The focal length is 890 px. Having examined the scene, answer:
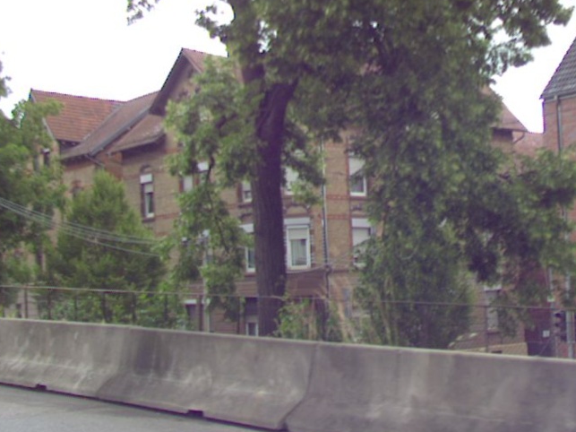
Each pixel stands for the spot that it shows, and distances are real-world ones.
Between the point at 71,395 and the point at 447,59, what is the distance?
6046 millimetres

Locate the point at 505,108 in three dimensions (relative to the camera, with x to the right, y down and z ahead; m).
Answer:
(3.30, -1.59, 13.29)

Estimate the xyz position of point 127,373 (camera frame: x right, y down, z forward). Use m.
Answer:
(-1.76, 1.71, 10.18)

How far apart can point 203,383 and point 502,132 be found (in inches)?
265

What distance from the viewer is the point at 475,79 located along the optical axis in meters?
13.0

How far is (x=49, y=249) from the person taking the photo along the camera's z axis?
29302 millimetres

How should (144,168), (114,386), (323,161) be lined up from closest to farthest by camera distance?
(114,386), (323,161), (144,168)

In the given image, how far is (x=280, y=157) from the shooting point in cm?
1400

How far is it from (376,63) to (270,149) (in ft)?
9.30

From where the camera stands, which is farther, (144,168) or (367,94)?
(144,168)

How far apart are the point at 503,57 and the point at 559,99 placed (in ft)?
43.8

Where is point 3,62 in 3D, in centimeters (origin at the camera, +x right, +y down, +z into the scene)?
(-964, -512, 3180)

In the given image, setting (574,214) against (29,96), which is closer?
(574,214)

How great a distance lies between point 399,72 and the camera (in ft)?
36.7

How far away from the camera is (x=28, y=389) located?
11497 mm

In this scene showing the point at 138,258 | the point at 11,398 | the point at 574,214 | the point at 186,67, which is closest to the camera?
the point at 11,398

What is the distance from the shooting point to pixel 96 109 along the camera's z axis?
59.6 metres

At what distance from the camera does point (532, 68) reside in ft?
51.0

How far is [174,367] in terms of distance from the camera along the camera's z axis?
9.61m

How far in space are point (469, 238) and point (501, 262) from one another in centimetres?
71

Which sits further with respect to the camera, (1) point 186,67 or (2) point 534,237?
(1) point 186,67

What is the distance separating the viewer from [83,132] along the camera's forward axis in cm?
5744

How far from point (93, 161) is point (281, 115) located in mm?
40133
